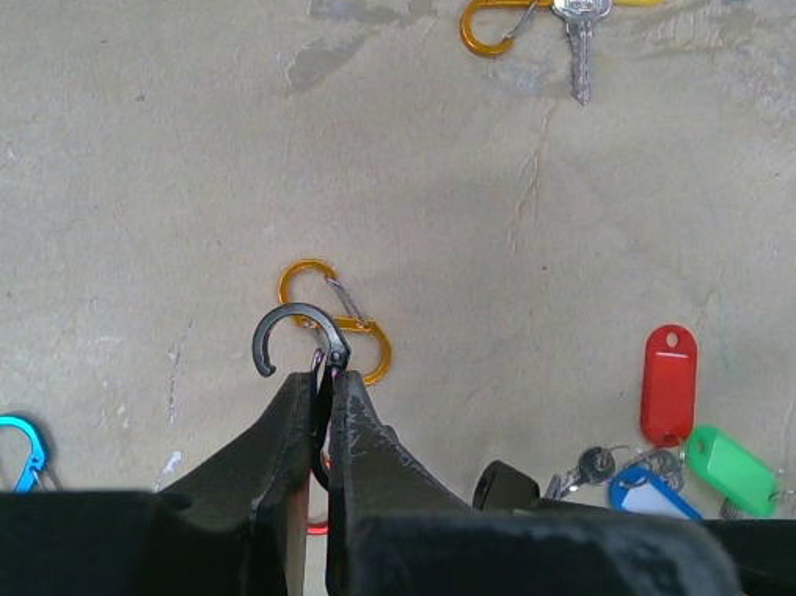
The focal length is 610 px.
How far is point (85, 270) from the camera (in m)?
0.21
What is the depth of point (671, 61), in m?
0.25
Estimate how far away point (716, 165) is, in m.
0.25
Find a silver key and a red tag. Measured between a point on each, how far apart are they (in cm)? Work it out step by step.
Silver key: at (580, 3), depth ~ 23.9 cm
Red tag: at (671, 348), depth ~ 24.3 cm
Difference in the image plane ~ 14.2 cm
Depth difference = 24.3 - 23.9 = 0.4 cm
Distance = sqrt(difference in the image plane**2 + depth difference**2) = sqrt(14.2**2 + 0.4**2) = 14.2 cm
